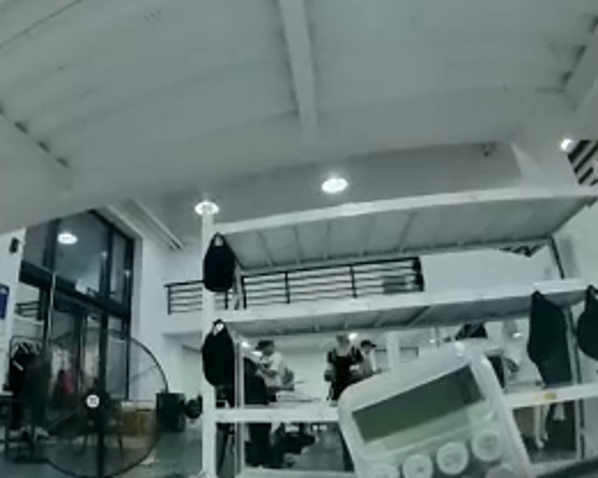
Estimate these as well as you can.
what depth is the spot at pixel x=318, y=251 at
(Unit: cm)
about 200 cm
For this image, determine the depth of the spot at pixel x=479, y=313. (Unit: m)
about 1.69 m
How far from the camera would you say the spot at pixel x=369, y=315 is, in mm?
about 1565 mm
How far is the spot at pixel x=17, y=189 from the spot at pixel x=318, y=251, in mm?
about 2611 mm
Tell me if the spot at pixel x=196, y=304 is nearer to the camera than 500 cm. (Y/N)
N
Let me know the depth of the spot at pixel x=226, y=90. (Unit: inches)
about 84 in
